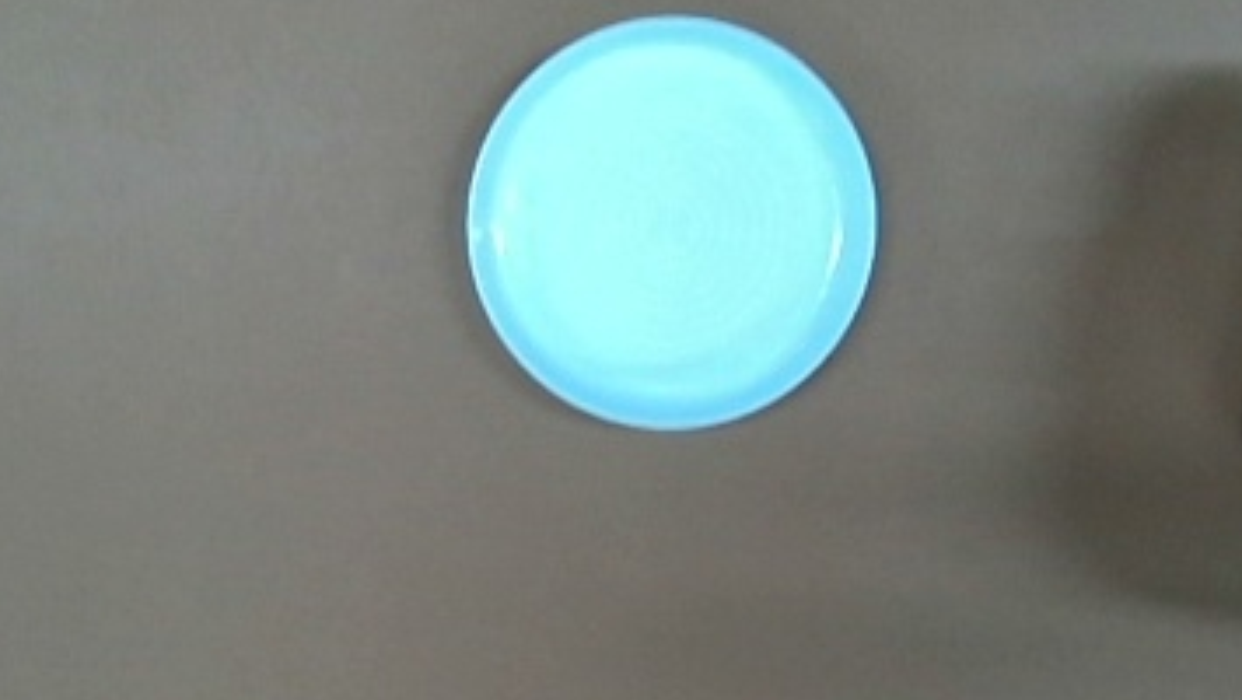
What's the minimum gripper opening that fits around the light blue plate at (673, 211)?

I'd say 0.186 m.

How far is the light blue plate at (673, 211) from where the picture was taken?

Roughly 0.629 m from the viewpoint.

